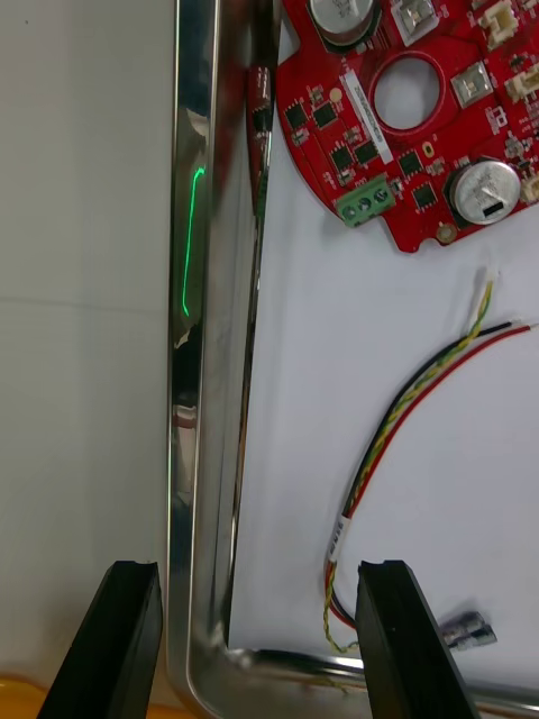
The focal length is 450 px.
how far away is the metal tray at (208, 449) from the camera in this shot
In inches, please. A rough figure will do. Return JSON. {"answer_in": 6}
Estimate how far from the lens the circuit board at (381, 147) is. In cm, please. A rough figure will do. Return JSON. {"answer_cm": 13}
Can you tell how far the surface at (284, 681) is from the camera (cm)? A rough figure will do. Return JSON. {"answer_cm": 20}
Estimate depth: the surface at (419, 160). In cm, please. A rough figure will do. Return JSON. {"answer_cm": 13}
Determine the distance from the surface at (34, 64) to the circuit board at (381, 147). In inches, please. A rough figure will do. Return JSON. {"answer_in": 5}
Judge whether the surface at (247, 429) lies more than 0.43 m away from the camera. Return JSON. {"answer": false}
